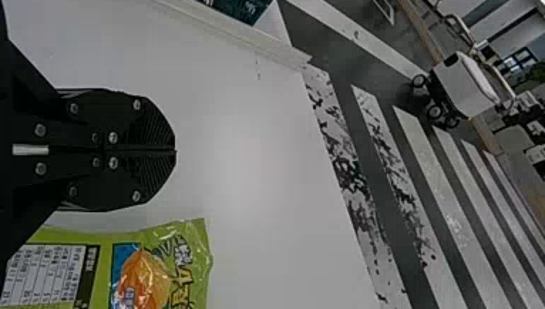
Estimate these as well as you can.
Which lies at the greater depth: the spot at pixel (463, 185) or the spot at pixel (363, 244)?
Answer: The spot at pixel (463, 185).
I'd like the distance from the camera to the spot at pixel (421, 275). Report lengths in m.
Answer: 2.07 m.
Compare the spot at pixel (491, 14) with the spot at pixel (434, 103): which one is closer to the camera?
Answer: The spot at pixel (434, 103).
Check whether the spot at pixel (417, 279) lies at a greater depth than the spot at pixel (431, 231). Reply YES or NO.
Answer: NO.
Estimate how far the spot at pixel (421, 275) lies from the spot at pixel (363, 244) in the physical scene. Report lengths in m.
Answer: 0.59 m.
Based on this photo, what's the distance between the spot at pixel (431, 231) and the spot at pixel (434, 103) in m?
Answer: 2.59 m.
